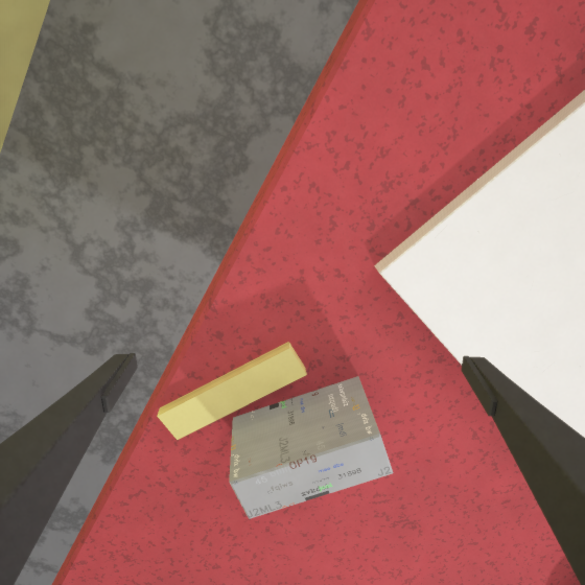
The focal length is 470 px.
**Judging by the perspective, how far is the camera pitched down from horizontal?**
66°.

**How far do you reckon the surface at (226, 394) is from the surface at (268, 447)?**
1.2 inches.

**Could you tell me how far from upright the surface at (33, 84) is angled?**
90°.

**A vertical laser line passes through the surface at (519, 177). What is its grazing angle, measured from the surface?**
90°.

